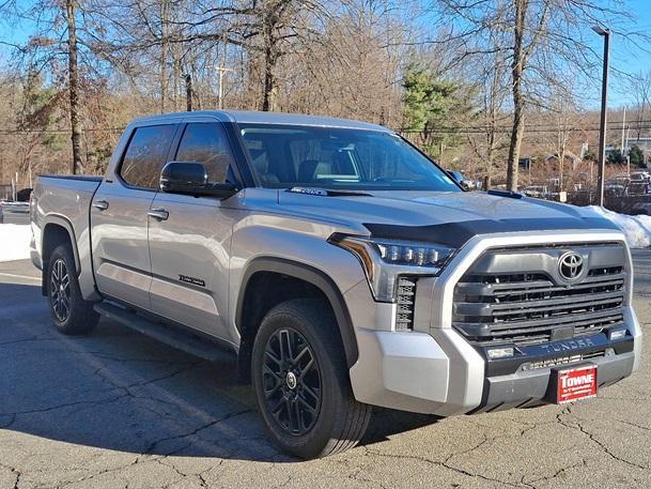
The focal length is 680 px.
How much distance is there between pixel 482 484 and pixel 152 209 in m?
2.99

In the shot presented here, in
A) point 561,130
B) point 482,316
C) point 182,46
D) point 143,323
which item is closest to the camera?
point 482,316

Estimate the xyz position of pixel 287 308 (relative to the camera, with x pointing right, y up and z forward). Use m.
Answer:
(-0.21, -0.35, 3.72)

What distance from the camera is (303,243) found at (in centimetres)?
361

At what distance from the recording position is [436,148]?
158ft

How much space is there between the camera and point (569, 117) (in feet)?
65.8

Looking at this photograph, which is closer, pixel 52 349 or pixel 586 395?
pixel 586 395

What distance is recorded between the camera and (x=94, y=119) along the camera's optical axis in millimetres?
20198

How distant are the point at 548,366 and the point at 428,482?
33.2 inches

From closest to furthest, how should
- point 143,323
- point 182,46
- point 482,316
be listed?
point 482,316, point 143,323, point 182,46

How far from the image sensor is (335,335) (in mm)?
3497

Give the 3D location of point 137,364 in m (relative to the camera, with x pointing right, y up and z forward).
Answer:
(-1.54, -0.98, 5.59)

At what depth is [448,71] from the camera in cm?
1823

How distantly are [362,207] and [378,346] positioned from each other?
0.76 metres

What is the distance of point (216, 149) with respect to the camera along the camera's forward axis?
186 inches

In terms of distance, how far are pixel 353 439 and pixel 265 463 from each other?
51 cm

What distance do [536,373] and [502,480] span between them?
2.05ft

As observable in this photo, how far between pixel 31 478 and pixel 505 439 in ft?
8.62

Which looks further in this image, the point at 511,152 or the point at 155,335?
the point at 511,152

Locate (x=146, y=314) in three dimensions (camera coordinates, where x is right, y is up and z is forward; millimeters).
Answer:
(-1386, -539, 5285)

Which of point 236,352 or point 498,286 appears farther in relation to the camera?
point 236,352

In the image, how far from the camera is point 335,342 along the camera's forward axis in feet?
11.4

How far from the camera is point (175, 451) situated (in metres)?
3.86
